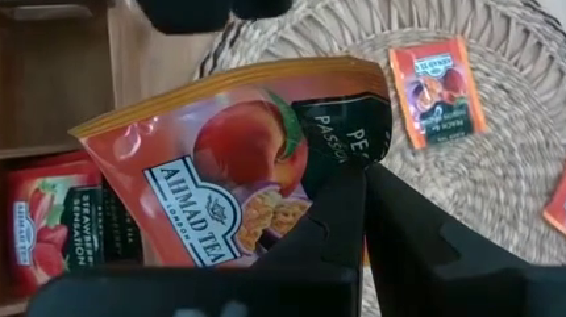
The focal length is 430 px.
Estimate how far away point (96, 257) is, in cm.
20.3
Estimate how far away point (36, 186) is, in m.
0.216
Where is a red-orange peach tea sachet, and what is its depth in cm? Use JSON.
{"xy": [219, 154], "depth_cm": 10.4}
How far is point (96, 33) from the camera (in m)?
0.264
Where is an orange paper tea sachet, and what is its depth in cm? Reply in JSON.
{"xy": [432, 73], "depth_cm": 32.8}
